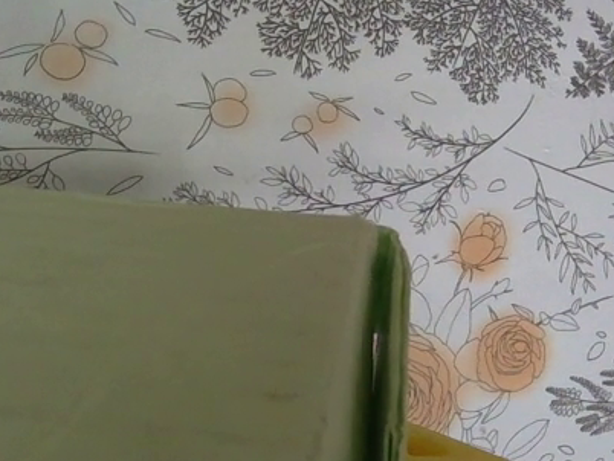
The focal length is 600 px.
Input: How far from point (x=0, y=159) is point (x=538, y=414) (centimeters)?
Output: My estimate is 18.7 centimeters.
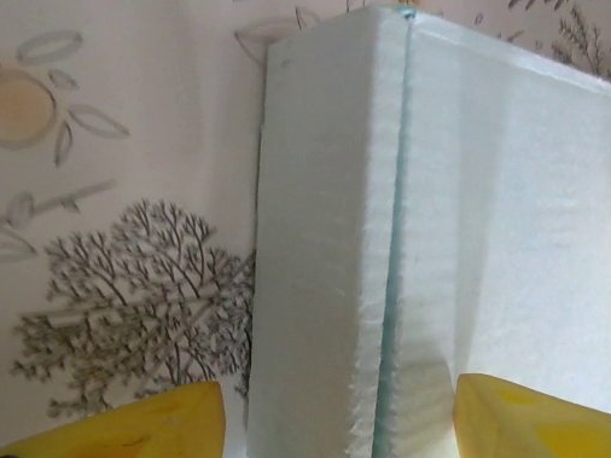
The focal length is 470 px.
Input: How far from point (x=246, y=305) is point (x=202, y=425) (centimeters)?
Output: My estimate is 3.7 centimeters.
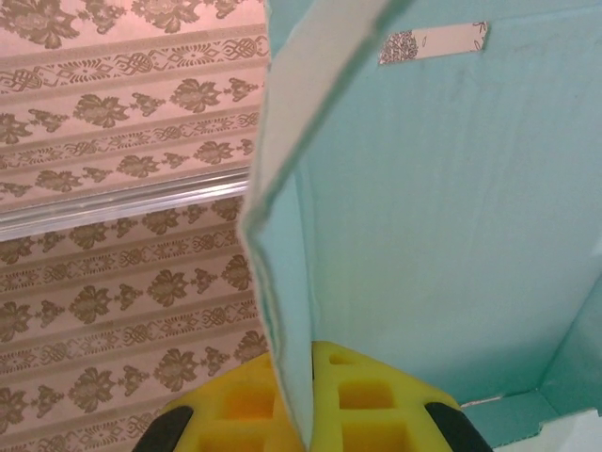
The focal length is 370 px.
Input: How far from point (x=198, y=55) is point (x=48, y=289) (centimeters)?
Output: My estimate is 49.7 centimeters.
